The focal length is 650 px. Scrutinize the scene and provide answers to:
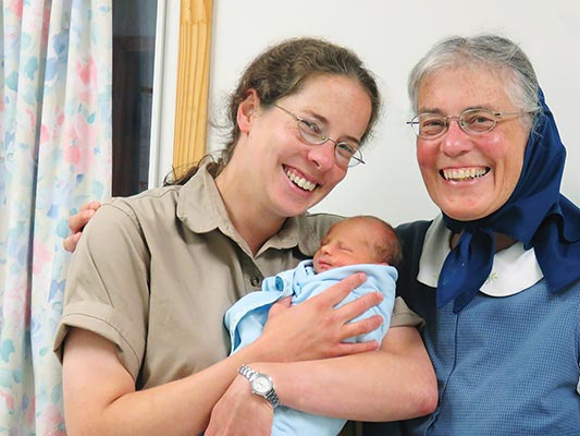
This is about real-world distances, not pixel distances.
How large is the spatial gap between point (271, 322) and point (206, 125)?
0.99 metres

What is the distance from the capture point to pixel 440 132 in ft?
5.00

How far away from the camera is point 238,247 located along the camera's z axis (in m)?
1.58

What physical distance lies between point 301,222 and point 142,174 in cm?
89

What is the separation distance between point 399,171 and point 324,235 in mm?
492

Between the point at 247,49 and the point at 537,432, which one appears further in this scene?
the point at 247,49

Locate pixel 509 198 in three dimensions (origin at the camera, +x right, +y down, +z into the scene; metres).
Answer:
(0.50, -0.04, 1.48)

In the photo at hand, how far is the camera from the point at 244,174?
1576mm

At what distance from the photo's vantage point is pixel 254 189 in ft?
5.12

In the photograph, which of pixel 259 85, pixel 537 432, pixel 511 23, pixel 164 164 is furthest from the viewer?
pixel 164 164

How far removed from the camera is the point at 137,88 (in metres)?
2.39

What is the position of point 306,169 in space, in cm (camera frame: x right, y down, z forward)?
(4, -11, 153)

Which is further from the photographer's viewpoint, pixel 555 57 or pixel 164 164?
pixel 164 164

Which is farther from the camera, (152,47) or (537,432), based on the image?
(152,47)

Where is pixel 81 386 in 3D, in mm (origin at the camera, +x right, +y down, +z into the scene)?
(-421, 339, 1320)

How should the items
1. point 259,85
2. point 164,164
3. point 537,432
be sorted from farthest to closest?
1. point 164,164
2. point 259,85
3. point 537,432

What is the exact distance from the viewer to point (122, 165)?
2.42 m

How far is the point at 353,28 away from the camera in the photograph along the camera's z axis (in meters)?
2.10

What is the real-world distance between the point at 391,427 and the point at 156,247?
0.70 m

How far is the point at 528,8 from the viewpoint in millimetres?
1906

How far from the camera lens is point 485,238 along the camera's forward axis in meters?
1.51

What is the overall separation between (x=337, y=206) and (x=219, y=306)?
0.77 m

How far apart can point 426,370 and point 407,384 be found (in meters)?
0.08
